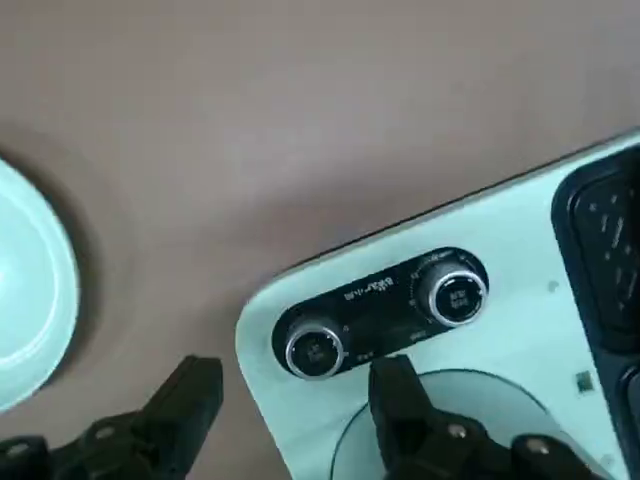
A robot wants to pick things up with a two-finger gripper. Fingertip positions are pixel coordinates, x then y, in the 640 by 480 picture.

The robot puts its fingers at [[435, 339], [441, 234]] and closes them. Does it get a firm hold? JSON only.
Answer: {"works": true}

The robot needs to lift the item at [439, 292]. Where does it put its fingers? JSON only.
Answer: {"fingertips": [[412, 328], [478, 252]]}

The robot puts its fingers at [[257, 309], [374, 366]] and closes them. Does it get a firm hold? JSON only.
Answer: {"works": true}

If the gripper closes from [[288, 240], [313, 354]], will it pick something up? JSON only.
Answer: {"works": false, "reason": "finger_hits_object"}

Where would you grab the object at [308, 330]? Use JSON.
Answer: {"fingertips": [[269, 341], [366, 341]]}

